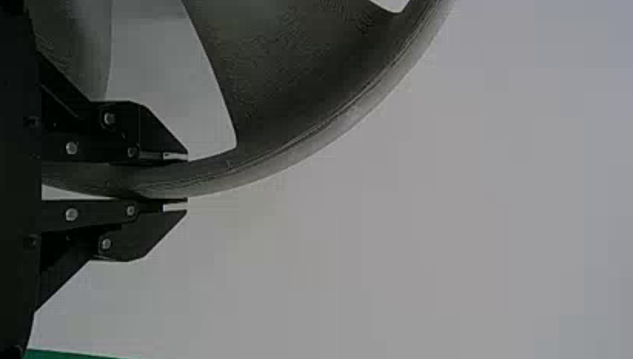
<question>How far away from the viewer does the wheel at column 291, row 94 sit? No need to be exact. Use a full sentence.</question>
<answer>The wheel at column 291, row 94 appears at a camera distance of 15 cm.</answer>
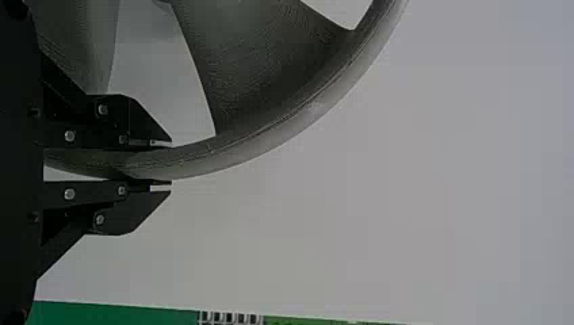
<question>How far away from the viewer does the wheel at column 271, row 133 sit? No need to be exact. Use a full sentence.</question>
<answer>The wheel at column 271, row 133 appears at a camera distance of 13 cm.</answer>
